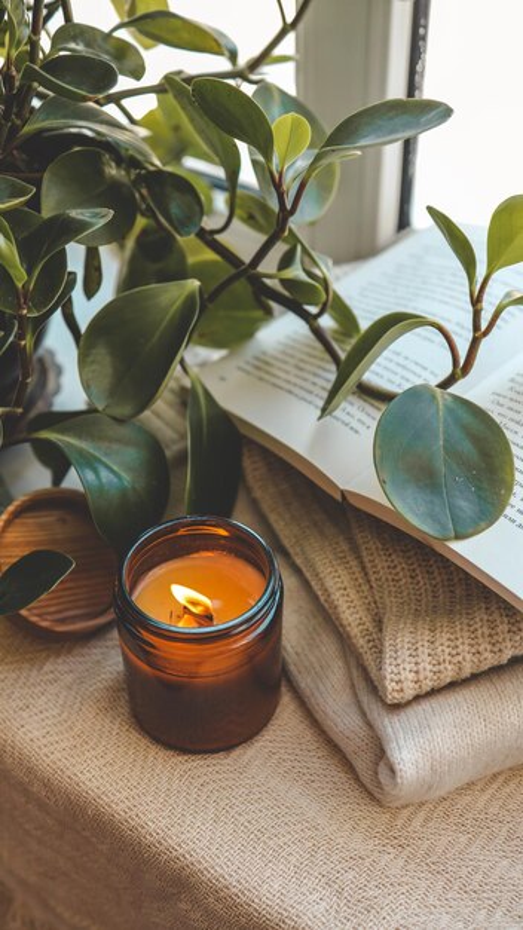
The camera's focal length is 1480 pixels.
Input: How much jaw opening does the green leaf @ (443, 462) require?
Output: Roughly 6.8 cm
Input: What is the depth value of the burning candle @ (202, 633)?
Output: Roughly 63.8 cm
Input: Measure longest side of the burning candle @ (202, 633).
Output: Roughly 10.6 cm
Input: Please estimate how far the green leaf @ (443, 462) lies from the burning candle @ (202, 633).
Output: Roughly 12.7 cm
